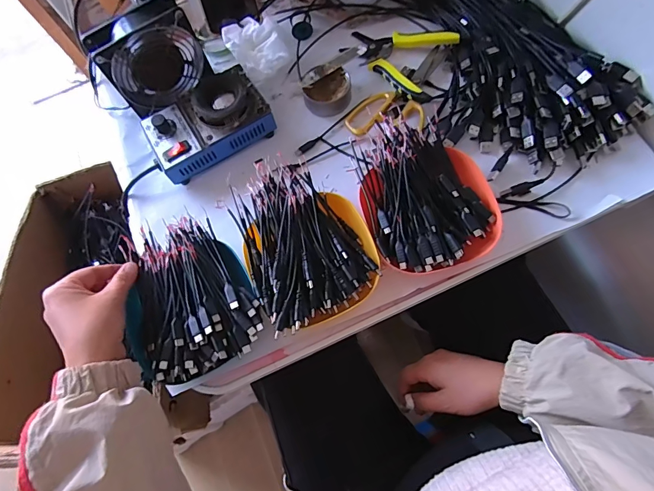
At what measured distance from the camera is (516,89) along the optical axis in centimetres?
47.1

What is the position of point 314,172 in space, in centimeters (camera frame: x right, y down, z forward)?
(-1.5, -9.1, 50.4)

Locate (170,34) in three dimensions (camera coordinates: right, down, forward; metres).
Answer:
(-0.194, -0.261, 0.502)

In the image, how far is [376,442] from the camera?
1.667 feet

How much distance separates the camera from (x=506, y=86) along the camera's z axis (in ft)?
1.565

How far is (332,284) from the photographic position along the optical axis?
0.409 meters

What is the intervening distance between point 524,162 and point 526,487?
339 millimetres

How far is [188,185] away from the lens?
514 millimetres

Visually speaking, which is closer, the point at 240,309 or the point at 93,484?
the point at 93,484

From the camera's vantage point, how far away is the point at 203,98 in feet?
1.606

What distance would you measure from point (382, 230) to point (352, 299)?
8.2 centimetres

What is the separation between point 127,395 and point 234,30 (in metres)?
0.466

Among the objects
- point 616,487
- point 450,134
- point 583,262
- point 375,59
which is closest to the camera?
point 616,487

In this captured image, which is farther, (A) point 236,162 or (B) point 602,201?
(A) point 236,162

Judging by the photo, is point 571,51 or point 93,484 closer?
point 93,484

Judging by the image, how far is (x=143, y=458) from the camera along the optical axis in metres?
0.318

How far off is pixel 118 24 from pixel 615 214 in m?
0.692

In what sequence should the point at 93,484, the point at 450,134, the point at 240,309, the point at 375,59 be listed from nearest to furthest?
the point at 93,484 < the point at 240,309 < the point at 450,134 < the point at 375,59

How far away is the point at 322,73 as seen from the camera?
51.8 cm

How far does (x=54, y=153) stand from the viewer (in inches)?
47.03

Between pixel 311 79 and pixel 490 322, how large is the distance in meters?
0.388

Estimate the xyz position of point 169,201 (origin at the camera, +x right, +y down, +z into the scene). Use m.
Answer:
(-0.199, -0.055, 0.511)

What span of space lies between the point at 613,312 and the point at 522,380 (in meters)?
0.398
